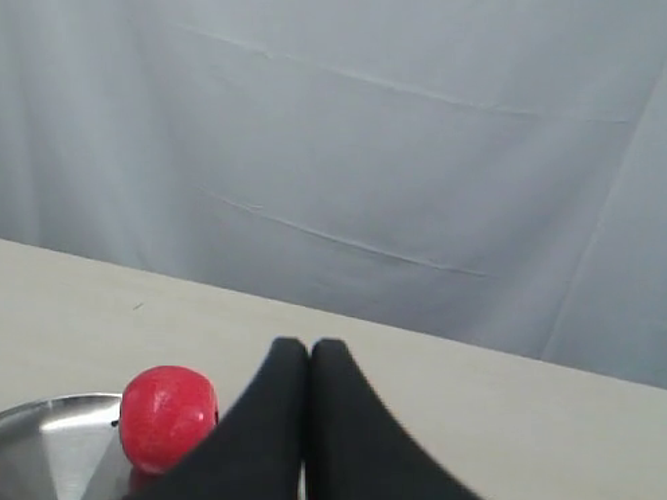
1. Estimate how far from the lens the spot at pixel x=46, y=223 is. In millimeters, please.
Approximately 1045 millimeters
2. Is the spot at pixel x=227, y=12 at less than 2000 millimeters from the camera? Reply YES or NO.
YES
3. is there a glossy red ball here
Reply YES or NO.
YES
